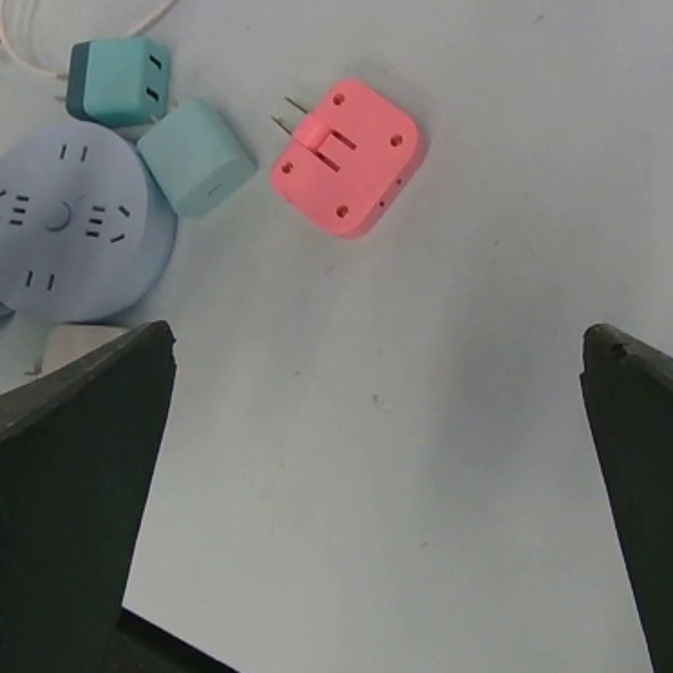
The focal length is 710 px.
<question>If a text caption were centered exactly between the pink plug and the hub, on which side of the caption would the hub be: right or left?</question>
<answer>Left.</answer>
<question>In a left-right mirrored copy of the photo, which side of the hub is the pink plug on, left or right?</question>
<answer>Left.</answer>
